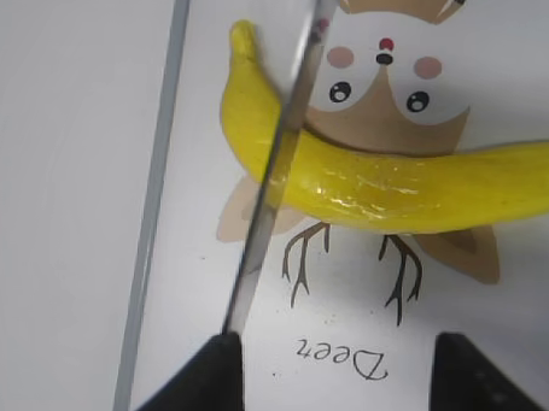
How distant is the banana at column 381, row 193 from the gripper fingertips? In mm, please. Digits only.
144

